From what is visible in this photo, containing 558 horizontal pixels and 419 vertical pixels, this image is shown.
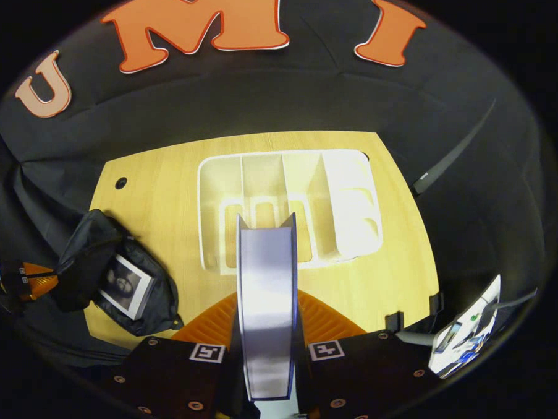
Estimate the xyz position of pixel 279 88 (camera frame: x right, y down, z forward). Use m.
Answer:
(0.010, -0.341, 0.407)

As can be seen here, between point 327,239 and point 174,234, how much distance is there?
1.269 feet

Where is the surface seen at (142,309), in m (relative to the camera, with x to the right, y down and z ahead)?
(-0.338, 0.289, 0.351)

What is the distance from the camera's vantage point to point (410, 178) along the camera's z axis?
0.905m

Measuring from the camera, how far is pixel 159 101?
36.6cm

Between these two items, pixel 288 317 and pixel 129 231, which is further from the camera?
pixel 129 231

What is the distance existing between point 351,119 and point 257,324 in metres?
0.670

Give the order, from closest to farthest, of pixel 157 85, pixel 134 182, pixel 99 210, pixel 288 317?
1. pixel 288 317
2. pixel 157 85
3. pixel 99 210
4. pixel 134 182

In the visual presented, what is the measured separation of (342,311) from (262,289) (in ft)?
1.361

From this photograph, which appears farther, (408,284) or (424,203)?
(424,203)

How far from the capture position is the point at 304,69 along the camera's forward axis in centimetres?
34.2

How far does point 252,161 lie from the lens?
38.1 centimetres

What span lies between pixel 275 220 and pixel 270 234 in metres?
0.390

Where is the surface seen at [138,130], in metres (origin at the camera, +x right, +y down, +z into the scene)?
(-0.428, -0.284, 0.454)

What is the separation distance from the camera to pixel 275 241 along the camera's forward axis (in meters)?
0.110

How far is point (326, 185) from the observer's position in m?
0.377

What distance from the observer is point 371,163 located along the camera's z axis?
61.3 cm

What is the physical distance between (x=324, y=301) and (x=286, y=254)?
1.288ft

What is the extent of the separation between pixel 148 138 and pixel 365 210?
0.673 m

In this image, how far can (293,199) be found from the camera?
527mm

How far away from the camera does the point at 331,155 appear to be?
1.246 feet

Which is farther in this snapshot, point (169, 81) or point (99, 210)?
point (99, 210)

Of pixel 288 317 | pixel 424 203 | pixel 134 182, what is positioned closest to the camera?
pixel 288 317
